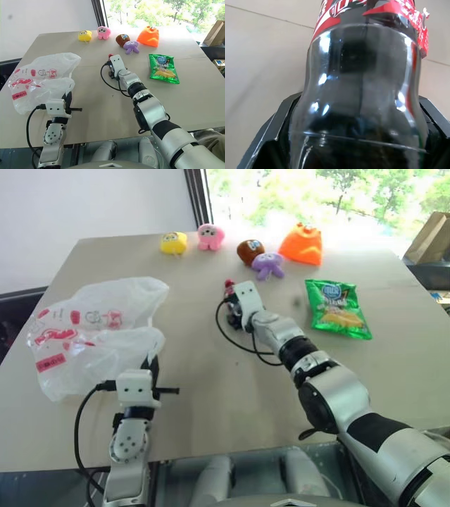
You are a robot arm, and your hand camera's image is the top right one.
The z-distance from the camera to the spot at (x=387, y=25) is six centimetres.
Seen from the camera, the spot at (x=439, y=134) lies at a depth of six centimetres.
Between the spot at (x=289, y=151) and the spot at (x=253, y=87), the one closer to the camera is the spot at (x=289, y=151).
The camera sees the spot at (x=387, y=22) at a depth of six centimetres.
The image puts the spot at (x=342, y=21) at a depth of seven centimetres.
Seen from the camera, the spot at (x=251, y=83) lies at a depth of eleven centimetres.
